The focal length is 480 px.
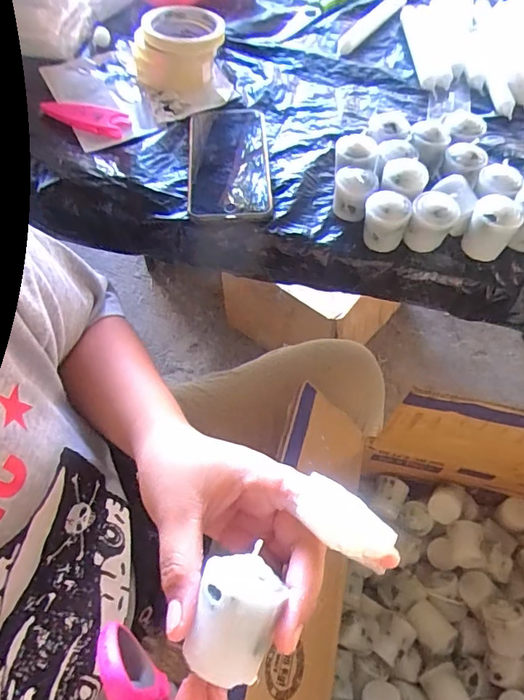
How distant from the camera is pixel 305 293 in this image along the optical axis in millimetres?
930

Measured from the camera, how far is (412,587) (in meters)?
0.517

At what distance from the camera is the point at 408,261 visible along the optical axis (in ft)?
1.406

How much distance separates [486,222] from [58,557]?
0.406 meters

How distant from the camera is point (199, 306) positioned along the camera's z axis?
49.22 inches

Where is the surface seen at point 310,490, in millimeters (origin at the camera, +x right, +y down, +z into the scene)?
(23, 68, 232)

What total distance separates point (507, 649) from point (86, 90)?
0.724m

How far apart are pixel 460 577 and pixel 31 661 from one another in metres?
0.425

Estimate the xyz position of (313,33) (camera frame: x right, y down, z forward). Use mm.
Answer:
(64, -398, 608)

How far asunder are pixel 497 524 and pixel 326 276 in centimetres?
35.9

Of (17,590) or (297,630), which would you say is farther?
(17,590)

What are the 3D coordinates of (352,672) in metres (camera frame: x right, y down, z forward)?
(0.089, 0.315, 0.473)

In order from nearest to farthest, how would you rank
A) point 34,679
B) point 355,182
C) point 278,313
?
1. point 34,679
2. point 355,182
3. point 278,313

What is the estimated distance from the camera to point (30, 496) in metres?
0.279

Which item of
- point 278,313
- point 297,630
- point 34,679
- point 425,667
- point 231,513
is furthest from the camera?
point 278,313

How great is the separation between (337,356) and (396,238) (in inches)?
7.08

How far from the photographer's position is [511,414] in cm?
42.4

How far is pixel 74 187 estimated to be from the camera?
0.462 metres

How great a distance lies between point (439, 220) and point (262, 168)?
7.04 inches

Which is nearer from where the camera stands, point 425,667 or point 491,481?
point 425,667

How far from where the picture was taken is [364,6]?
63.8 cm

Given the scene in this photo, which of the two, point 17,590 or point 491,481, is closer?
point 17,590

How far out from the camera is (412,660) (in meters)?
0.491
